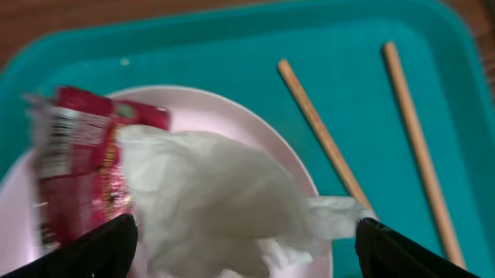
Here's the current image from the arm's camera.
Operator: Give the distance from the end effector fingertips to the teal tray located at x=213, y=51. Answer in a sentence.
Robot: The distance separating the teal tray from the fingertips is 0.128 m.
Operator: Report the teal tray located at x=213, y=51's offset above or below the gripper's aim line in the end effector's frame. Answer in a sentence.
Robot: The up/down offset of the teal tray located at x=213, y=51 from the tool axis, in the gripper frame, is 0.050 m up.
